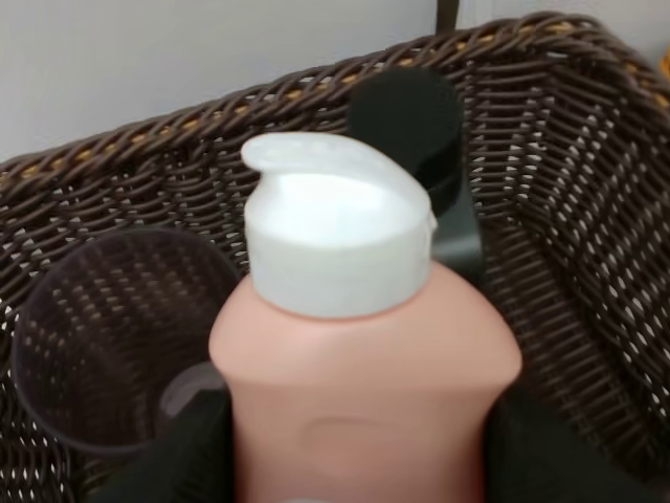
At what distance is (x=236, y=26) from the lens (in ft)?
1.03

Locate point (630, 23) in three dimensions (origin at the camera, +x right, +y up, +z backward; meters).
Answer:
(0.168, 0.127, -0.364)

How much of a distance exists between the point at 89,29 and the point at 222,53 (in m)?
0.06

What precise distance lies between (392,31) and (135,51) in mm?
130

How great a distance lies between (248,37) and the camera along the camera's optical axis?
32.1cm

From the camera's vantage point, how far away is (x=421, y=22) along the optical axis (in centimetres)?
33.5

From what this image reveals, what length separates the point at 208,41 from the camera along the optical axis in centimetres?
31.7

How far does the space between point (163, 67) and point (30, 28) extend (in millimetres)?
61

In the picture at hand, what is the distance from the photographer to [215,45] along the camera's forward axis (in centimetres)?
32.0

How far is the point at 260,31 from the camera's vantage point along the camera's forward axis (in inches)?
12.58

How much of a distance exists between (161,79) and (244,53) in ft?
0.14

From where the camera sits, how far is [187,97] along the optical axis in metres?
0.34

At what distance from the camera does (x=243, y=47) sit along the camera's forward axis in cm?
32.4

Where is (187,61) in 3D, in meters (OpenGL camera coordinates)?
(-0.073, 0.093, -0.322)

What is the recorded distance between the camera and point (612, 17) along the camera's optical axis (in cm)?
35.8

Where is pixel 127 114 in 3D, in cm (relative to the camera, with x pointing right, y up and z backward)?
(-10.9, 7.0, -33.8)
